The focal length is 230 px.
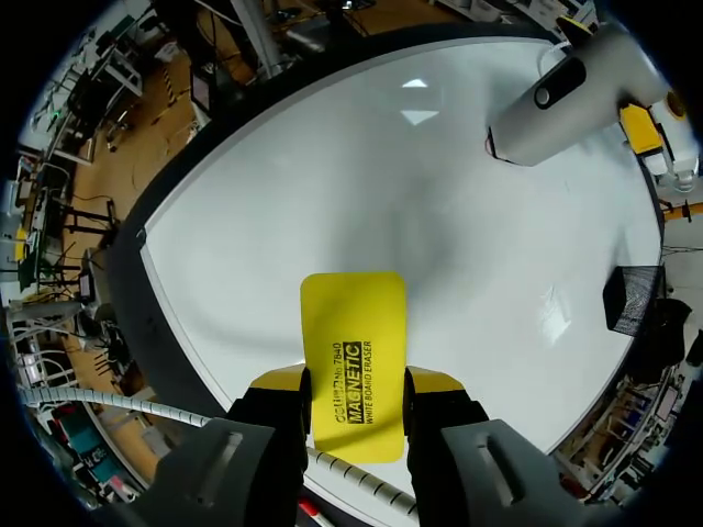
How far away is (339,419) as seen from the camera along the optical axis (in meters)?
0.088

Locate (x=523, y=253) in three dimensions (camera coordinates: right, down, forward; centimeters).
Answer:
(15.5, -1.5, 17.6)

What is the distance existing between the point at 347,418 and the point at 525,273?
7.65 inches

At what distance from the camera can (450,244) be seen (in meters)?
0.177

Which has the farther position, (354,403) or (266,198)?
(266,198)

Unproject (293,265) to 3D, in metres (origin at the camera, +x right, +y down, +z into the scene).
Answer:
(-0.050, -0.003, 0.180)

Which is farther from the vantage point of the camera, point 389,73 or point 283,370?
point 389,73

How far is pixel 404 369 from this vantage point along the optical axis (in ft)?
0.302

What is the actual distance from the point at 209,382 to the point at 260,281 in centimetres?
12.9

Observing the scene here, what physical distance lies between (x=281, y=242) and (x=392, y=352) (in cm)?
12.8

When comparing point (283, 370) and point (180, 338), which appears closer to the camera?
point (283, 370)

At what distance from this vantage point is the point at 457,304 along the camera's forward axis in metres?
0.177

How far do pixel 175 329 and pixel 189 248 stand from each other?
0.089 m

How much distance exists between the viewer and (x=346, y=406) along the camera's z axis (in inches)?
3.50

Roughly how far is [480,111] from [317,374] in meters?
0.270

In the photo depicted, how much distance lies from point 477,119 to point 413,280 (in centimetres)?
17.9

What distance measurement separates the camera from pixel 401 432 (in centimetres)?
8.5

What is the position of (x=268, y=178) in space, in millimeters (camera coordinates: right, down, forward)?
(-77, -79, 180)

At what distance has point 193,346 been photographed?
0.182m

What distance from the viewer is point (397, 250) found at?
17.8 cm

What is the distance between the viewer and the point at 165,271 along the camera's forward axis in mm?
183
